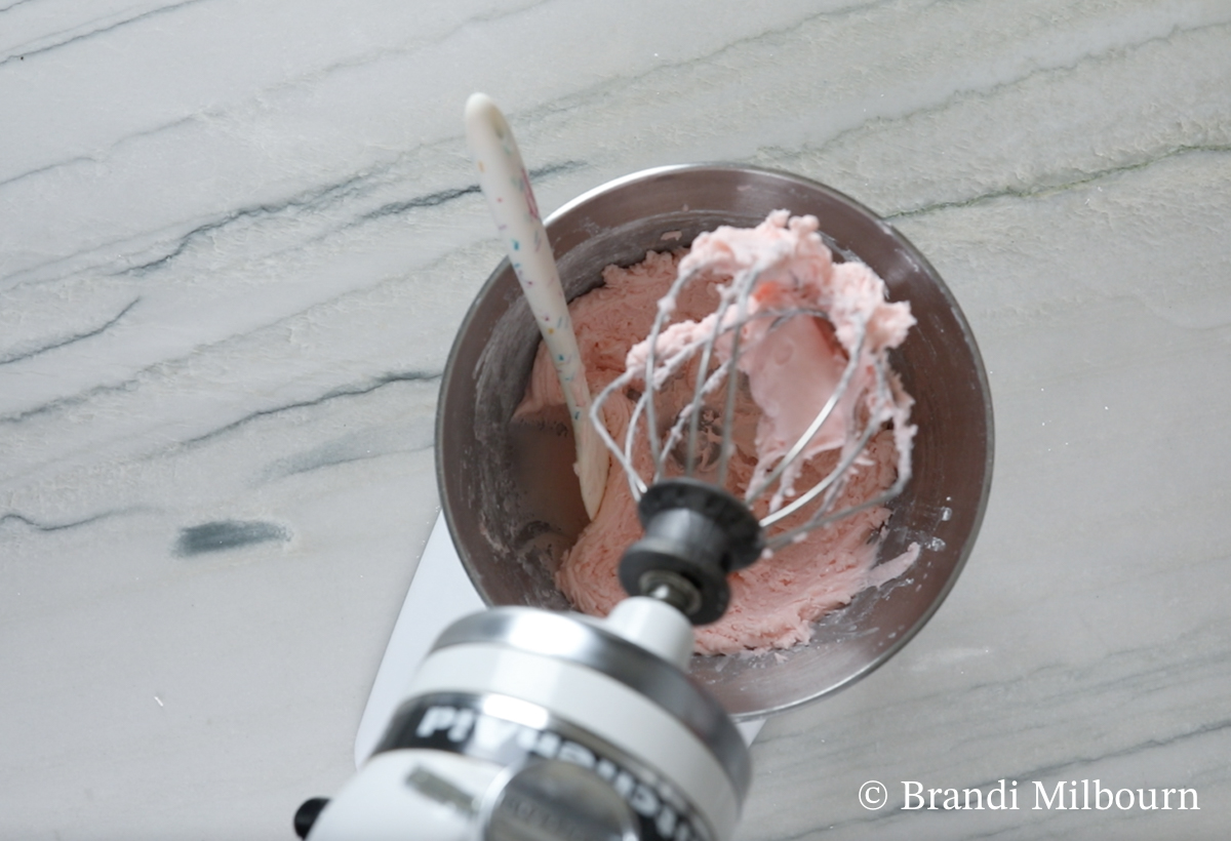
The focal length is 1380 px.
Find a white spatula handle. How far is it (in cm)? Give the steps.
Position in the image: (535, 275)
Edge pixels: (476, 93), (595, 511)
Apparent size = sqrt((595 - 476)**2 + (511 - 93)**2) = 435 px
Actual size ~ 15.4 cm
Distance = focal length * actual size / apparent size = 1380 * 15.4 / 435 = 48.9 cm
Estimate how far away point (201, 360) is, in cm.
66.6
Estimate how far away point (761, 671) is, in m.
0.565
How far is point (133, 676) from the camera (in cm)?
67.0
